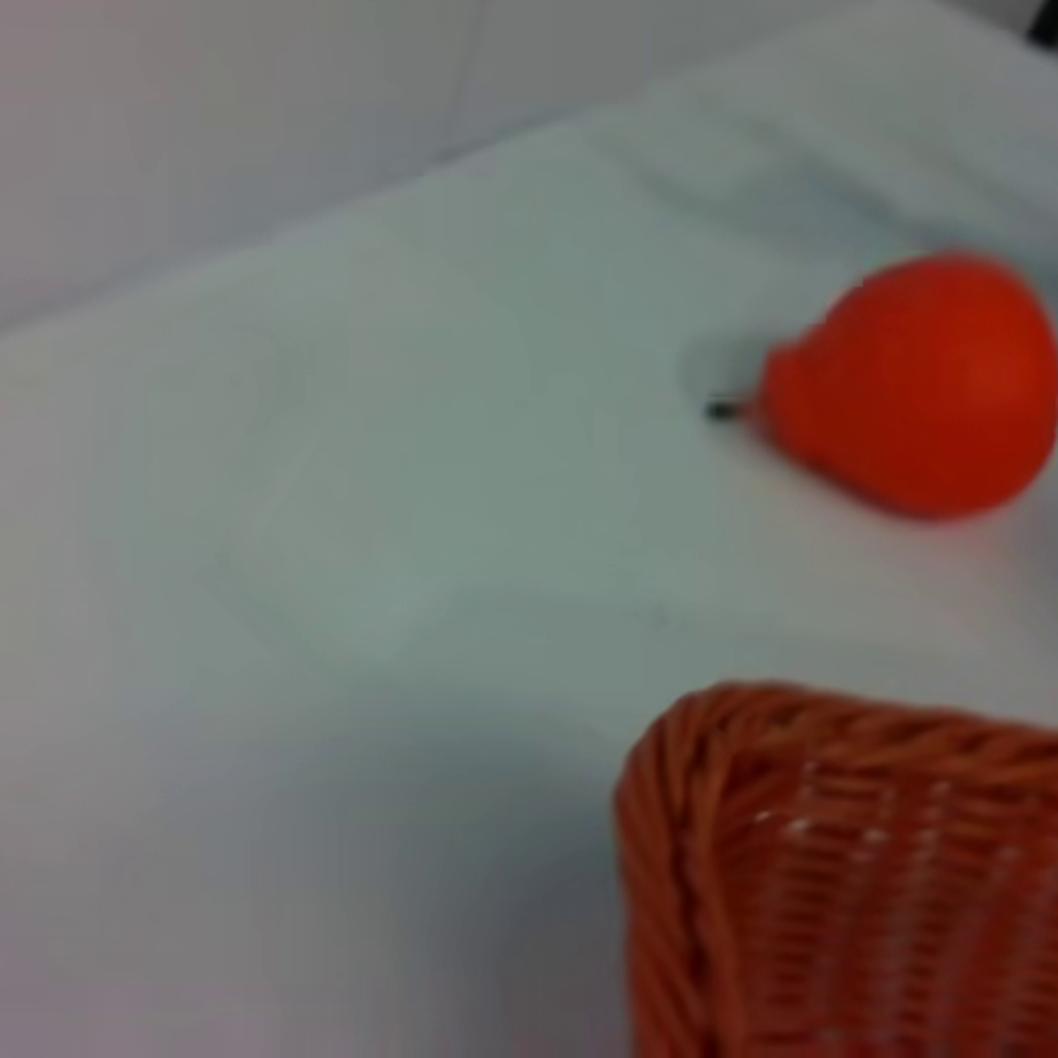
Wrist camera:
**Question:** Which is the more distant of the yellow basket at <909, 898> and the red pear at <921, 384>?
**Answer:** The red pear.

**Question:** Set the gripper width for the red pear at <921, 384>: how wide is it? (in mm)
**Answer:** That'd be about 85 millimeters.

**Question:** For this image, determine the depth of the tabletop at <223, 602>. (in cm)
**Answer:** Looks like 37.0 centimeters.

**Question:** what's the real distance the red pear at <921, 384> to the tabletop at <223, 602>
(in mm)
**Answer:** roughly 221 millimeters

